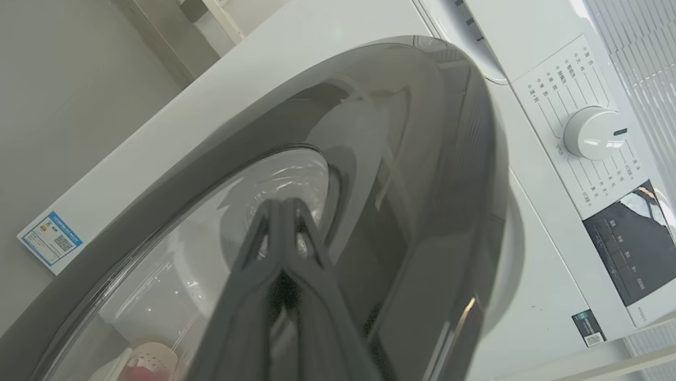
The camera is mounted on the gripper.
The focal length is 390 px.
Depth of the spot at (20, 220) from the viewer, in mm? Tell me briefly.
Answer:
I'd estimate 578 millimetres.
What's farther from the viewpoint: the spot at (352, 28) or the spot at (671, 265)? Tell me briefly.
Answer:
My answer is the spot at (671, 265).
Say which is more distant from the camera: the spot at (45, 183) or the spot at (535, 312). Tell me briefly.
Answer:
The spot at (45, 183), by depth.
